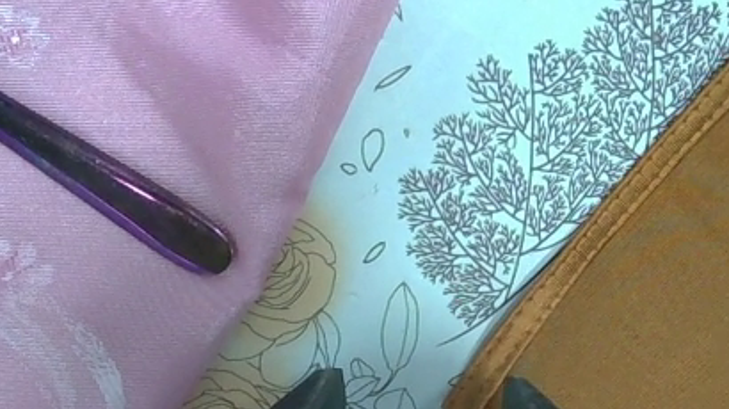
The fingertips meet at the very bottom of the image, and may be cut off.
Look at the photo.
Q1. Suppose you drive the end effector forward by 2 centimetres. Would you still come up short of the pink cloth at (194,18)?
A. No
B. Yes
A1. B

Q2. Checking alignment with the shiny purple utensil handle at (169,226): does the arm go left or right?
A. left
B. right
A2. A

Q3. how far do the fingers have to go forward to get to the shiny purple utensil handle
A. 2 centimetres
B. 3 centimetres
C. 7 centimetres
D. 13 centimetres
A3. A

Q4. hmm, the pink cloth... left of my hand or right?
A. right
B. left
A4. B

